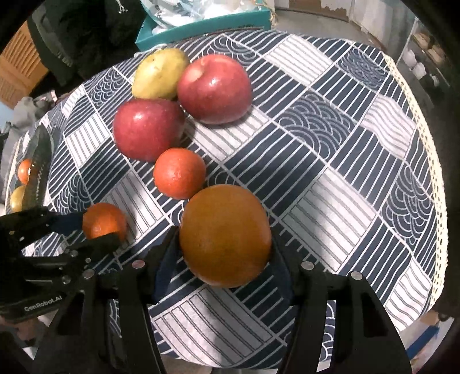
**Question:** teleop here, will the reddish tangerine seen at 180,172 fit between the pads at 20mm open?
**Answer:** Nope

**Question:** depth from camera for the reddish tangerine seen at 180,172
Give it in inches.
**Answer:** 5.2in

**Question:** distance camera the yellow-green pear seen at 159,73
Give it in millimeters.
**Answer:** 151mm

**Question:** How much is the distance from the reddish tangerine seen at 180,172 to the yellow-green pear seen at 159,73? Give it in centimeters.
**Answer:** 11.5cm

